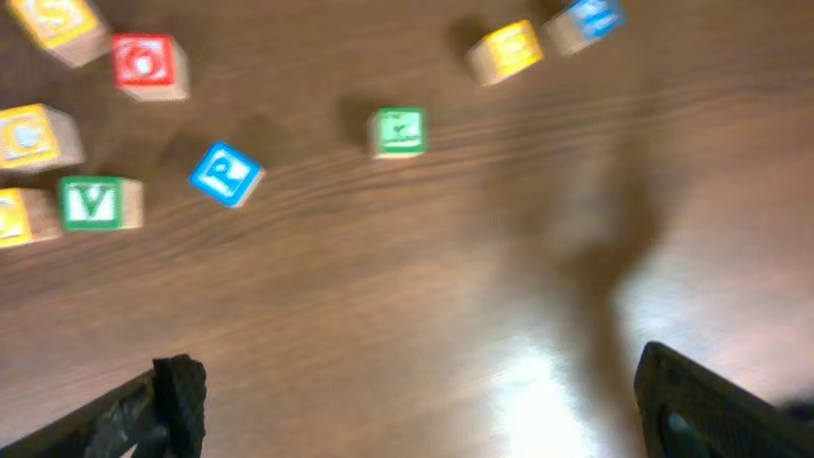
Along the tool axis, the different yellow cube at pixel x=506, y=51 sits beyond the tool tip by twenty-five centimetres.
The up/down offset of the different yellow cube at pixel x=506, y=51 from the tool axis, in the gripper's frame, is six centimetres up.
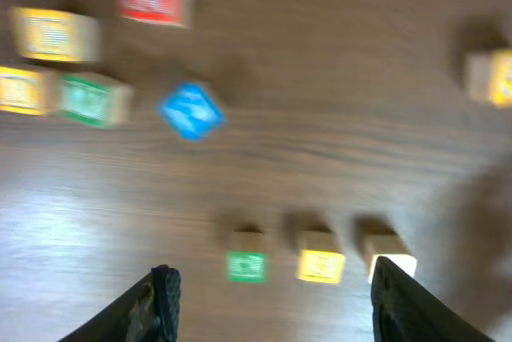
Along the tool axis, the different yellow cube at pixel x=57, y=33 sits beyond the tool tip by fifteen centimetres.
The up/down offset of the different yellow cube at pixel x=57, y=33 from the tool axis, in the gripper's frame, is seven centimetres up.
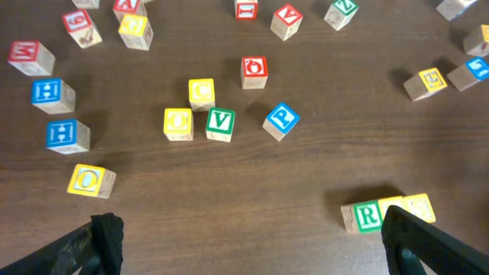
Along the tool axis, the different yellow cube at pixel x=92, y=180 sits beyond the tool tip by fourteen centimetres.
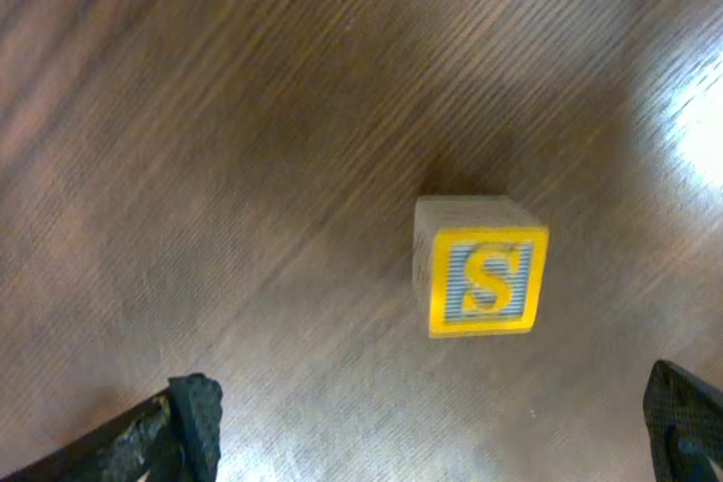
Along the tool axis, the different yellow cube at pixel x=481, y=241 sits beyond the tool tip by three centimetres.
